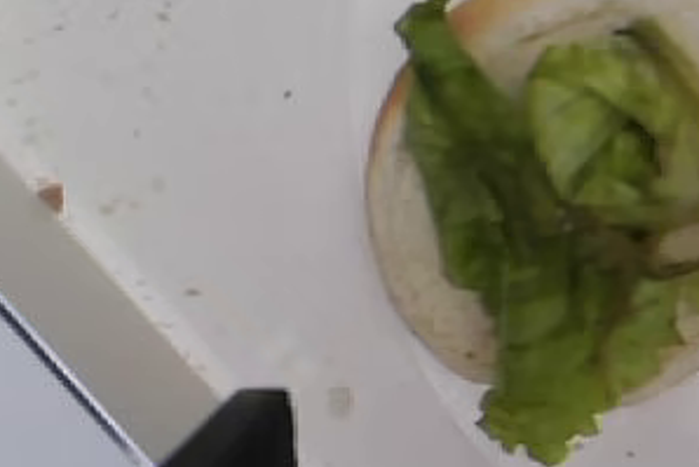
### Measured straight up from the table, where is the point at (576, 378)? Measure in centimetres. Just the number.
2.7

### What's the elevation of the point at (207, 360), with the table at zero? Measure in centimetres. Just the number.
0.0

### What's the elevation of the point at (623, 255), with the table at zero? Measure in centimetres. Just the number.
1.9

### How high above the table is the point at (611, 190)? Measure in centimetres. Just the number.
2.0

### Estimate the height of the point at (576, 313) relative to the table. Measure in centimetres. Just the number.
2.8

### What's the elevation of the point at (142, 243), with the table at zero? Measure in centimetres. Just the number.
0.0

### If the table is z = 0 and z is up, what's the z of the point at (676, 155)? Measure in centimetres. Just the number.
1.7

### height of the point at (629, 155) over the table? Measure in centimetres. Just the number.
1.7

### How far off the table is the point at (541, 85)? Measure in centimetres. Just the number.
2.1

